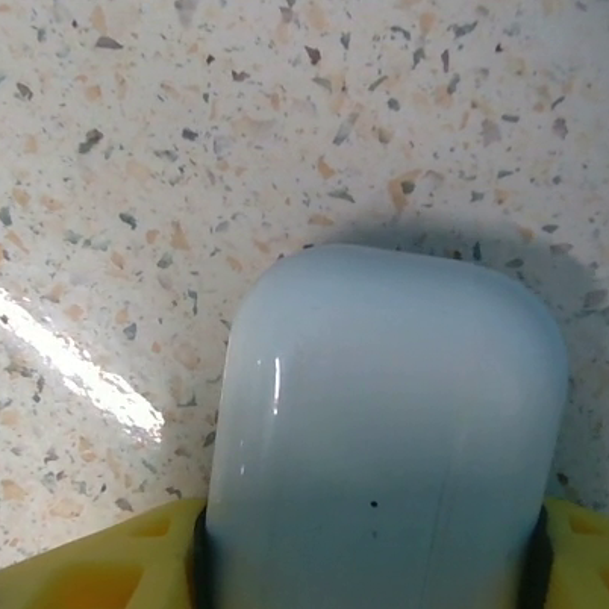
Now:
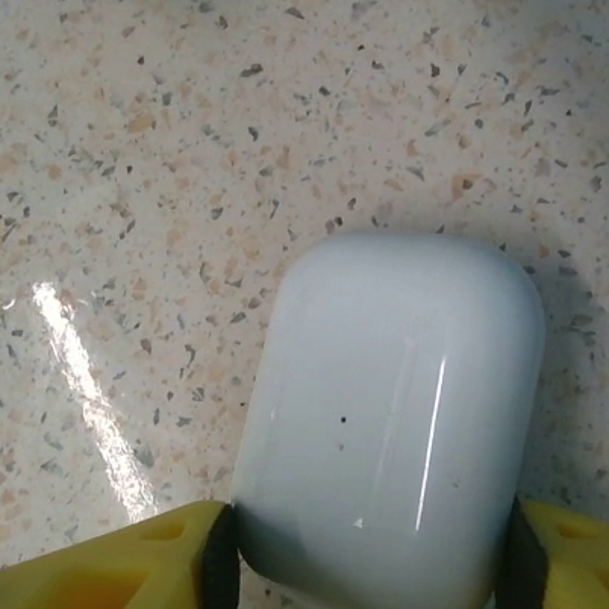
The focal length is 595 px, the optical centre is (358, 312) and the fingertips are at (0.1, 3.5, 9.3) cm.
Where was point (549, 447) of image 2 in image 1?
[601, 449]
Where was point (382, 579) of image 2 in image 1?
out of view
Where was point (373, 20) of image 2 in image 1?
[210, 16]
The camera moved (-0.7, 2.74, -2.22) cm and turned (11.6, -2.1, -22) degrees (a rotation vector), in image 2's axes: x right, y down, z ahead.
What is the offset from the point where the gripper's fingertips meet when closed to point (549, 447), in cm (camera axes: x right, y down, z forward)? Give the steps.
Same point in image 1: (601, 449)
Lens distortion: small
Without the rotation = (601, 449) rotated by (-11.6, 2.1, 22) degrees = (548, 682)
Disparity in y = 682 - 447 = 235 px
Pixels from centre = 682 - 312 = 370 px
Depth = (focal length * move down - pixels from centre * move ahead) / disparity = (595 * 2.74 - 370 * (-2.22)) / 235 = (1630.3 - (-821.4)) / 235 = 2451.7 / 235 = 10.4 cm
Right of the camera = (x - centre x) * depth / focal length = (549 - 358) * 10.4 / 595 = 3.3 cm
Down from the camera = (y - centre y) * depth / focal length = (447 - 312) * 10.4 / 595 = 2.4 cm
From the fingertips = (right, down, depth) - fingertips = (3.3, 2.4, 10.4) - (0.1, 3.5, 9.3) = (3.2, -1.1, 1.1) cm
Between the fingers? maybe
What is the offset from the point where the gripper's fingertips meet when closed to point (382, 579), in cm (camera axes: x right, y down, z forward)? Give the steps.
Same point in image 1: out of view, so can't triangulate
Depth: about 8.2 cm
Right of the camera = (x - centre x) * depth / focal length = (382 - 358) * 8.2 / 595 = 0.3 cm
Down from the camera = (y - centre y) * depth / focal length = (579 - 312) * 8.2 / 595 = 3.7 cm
From the fingertips = (right, down, depth) - fingertips = (0.3, 3.7, 8.2) - (0.1, 3.5, 9.3) = (0.2, 0.2, -1.1) cm
Between the fingers? yes
